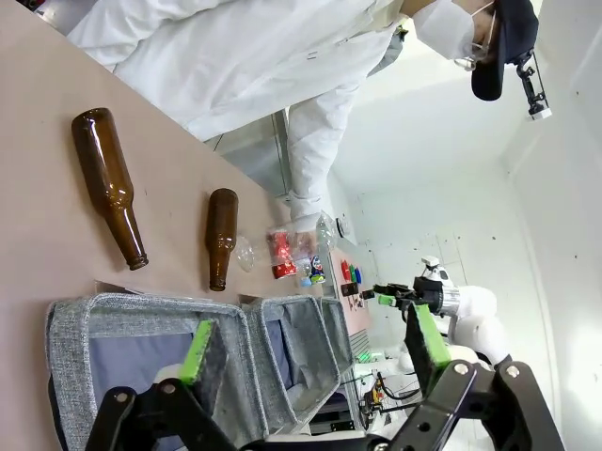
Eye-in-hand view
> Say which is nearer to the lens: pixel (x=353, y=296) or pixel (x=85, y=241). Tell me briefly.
Pretty sure it's pixel (x=85, y=241).
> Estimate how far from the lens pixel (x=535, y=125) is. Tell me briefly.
About 2.13 m from the camera.
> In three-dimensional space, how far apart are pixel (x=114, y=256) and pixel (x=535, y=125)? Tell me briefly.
approx 2.84 m
